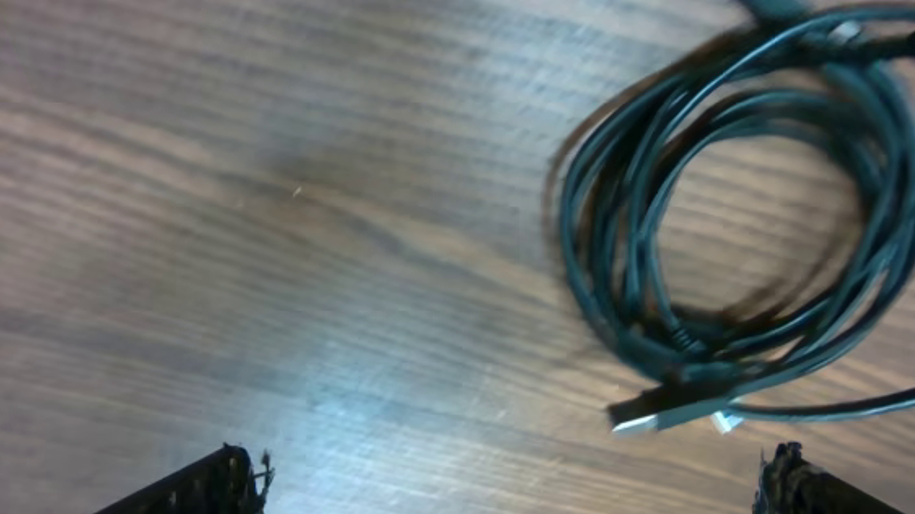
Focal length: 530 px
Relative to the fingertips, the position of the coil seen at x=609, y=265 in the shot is higher.
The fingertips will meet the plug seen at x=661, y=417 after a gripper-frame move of 1.8 inches right, 1.4 inches down and 2.4 inches forward.
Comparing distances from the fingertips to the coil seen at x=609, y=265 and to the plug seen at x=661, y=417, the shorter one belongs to the plug.
